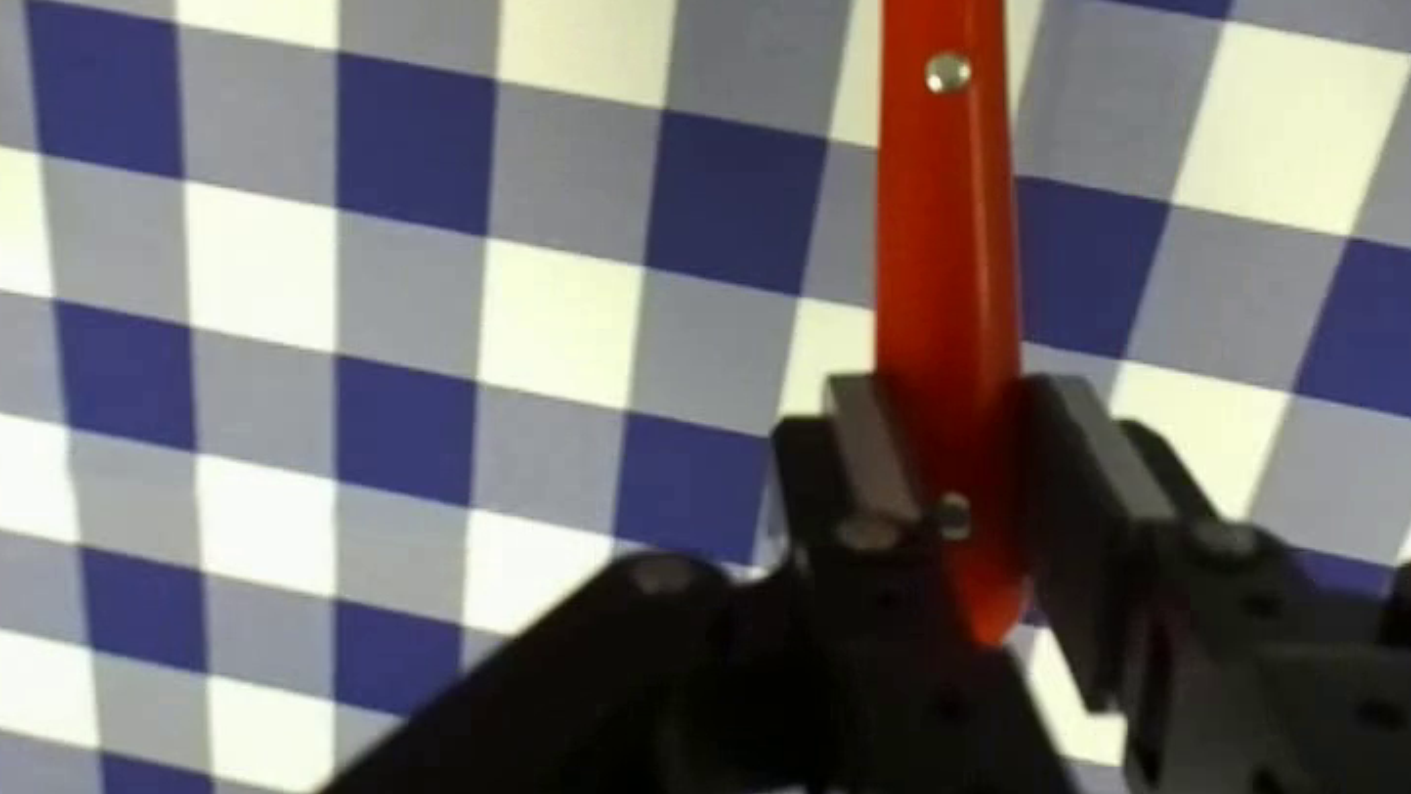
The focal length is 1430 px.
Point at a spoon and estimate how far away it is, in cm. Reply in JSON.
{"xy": [946, 137], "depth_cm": 16.2}
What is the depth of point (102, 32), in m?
0.35
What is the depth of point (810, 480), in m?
0.15
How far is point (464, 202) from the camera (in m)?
0.36
